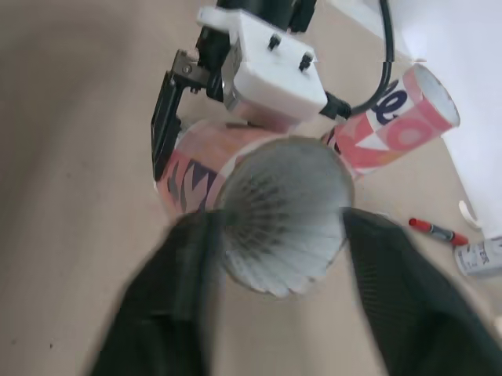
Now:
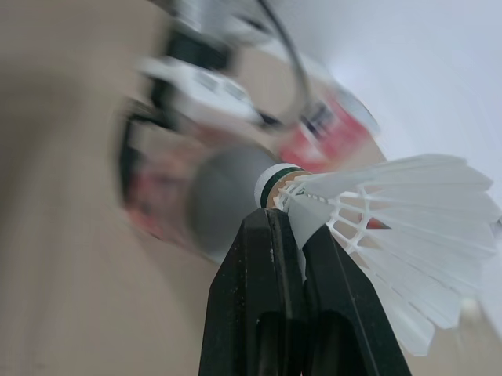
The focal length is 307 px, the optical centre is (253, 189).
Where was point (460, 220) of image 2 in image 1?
out of view
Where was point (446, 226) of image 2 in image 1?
out of view
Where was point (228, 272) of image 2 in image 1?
on the gripper
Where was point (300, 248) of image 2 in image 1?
on the gripper
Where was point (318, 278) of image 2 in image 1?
on the gripper
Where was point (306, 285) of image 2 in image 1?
on the gripper
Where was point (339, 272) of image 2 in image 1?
on the gripper
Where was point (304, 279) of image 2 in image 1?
on the gripper
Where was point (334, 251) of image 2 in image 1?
on the gripper
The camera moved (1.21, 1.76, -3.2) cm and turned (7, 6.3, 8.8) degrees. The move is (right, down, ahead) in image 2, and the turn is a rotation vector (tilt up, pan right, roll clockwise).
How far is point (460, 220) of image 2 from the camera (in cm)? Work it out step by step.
Match in image 1: out of view, so can't triangulate
Depth ≈ 11.3 cm
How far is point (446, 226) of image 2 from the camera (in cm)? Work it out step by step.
Match in image 1: out of view, so can't triangulate
Depth ≈ 11.2 cm
